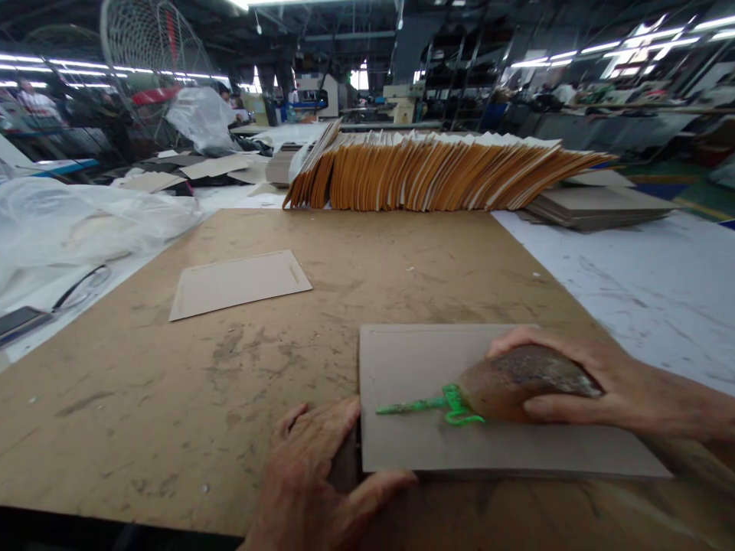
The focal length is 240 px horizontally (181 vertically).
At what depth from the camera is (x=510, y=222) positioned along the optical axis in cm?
62.3

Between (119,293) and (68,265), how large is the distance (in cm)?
20.2

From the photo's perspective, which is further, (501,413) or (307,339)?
(307,339)

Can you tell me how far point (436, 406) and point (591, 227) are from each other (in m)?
0.639

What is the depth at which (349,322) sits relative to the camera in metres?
0.343

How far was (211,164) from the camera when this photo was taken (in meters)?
0.873

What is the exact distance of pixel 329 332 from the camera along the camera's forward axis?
327 mm

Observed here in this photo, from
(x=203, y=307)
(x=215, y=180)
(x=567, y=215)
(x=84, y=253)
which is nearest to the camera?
(x=203, y=307)

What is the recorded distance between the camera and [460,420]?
189 mm

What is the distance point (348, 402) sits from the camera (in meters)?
0.226

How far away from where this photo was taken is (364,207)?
2.126 ft

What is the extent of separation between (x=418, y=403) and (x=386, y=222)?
20.28 inches

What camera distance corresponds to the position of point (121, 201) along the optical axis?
42.2cm

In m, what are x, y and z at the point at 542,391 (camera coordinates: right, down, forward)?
(0.114, 0.101, 0.174)

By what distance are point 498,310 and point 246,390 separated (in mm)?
360

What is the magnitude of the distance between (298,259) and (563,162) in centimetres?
63.0

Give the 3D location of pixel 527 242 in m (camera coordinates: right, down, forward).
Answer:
(0.332, -0.092, 0.546)

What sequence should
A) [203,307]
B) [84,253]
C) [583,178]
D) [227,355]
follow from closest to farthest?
[227,355] < [203,307] < [84,253] < [583,178]

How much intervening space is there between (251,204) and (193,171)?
420 millimetres

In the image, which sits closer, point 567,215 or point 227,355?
point 227,355

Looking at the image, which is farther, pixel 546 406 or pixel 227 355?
pixel 227 355

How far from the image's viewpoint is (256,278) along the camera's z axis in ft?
1.326

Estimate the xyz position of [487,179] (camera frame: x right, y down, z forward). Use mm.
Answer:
(274, -298, 589)
